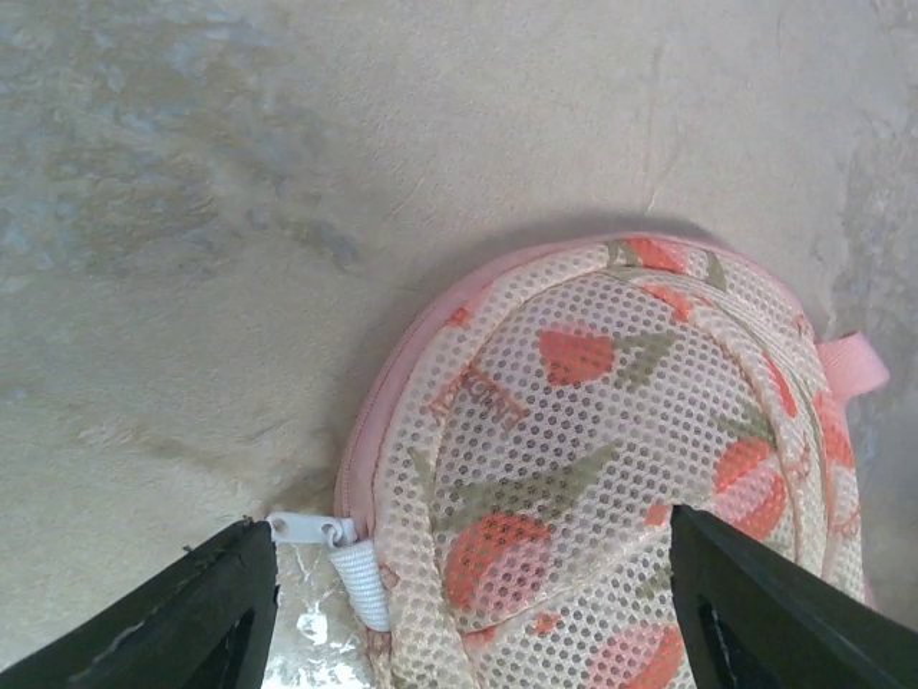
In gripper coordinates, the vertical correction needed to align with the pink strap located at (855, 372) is 1.7 in down.
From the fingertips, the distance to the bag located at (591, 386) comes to 2.7 in.
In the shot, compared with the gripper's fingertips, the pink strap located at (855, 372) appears higher.
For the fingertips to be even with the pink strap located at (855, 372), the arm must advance 5.7 in.
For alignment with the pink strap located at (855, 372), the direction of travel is right.
